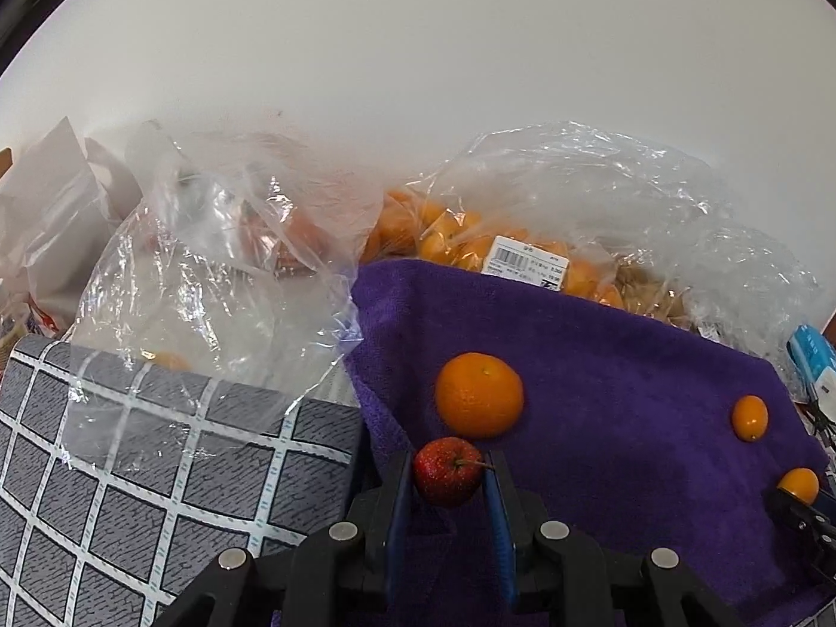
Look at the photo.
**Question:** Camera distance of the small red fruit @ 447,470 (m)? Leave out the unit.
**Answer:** 0.105

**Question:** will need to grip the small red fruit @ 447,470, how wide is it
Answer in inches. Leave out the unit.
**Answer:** 0.8

